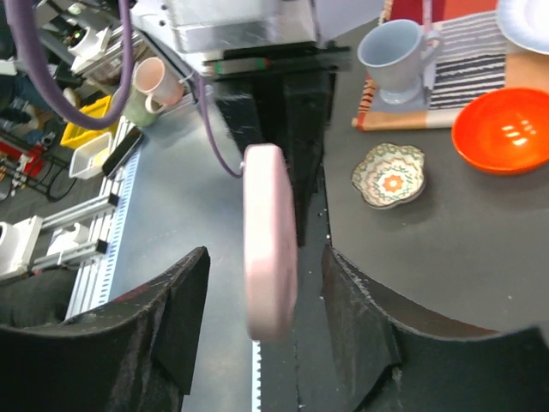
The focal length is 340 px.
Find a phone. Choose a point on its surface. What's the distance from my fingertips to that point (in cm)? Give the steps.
Where the fingertips would meet: pixel (265, 254), depth ≈ 14.9 cm
Phone: pixel (117, 159), depth ≈ 87.2 cm
Forward = object depth - fingertip depth = 87.2 - 14.9 = 72.3 cm
Right of the fingertips ≈ -40.6 cm
Down from the fingertips ≈ -14.9 cm
Straight-line distance = √(forward² + right² + down²) = √(72.3² + (-40.6)² + (-14.9)²) = 84.2 cm
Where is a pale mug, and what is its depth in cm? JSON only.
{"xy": [389, 64], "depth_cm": 45.0}
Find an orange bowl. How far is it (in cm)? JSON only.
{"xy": [500, 132], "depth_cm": 40.6}
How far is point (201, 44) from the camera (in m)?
0.123
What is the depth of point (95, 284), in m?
0.711
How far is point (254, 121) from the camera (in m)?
0.183
